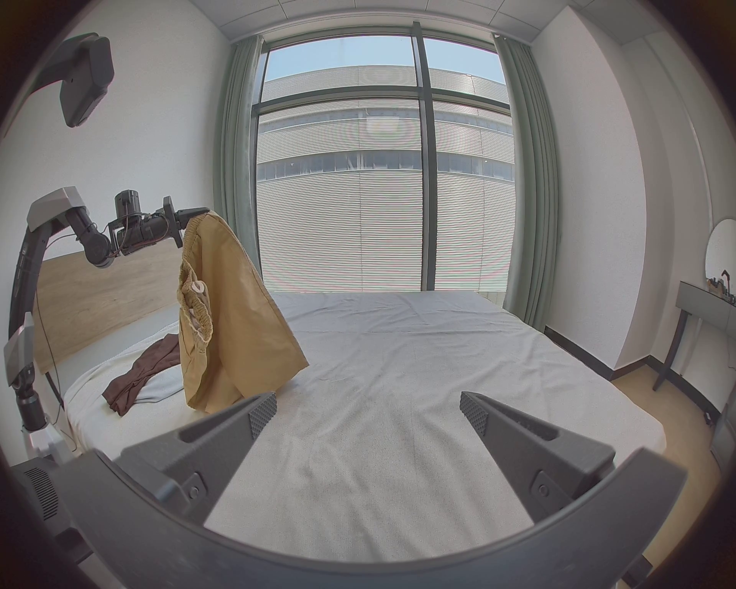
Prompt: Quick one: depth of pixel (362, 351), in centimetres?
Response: 68.3

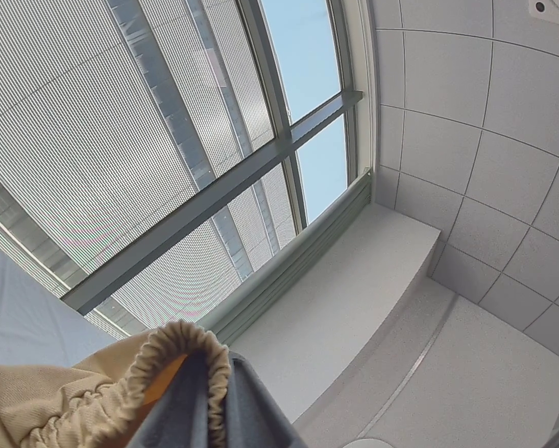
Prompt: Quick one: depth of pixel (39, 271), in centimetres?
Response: 91.0

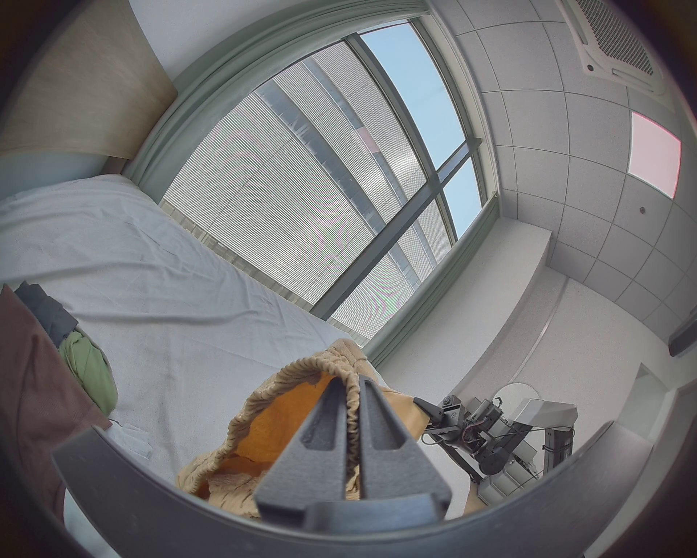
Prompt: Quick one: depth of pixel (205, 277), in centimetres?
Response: 63.4

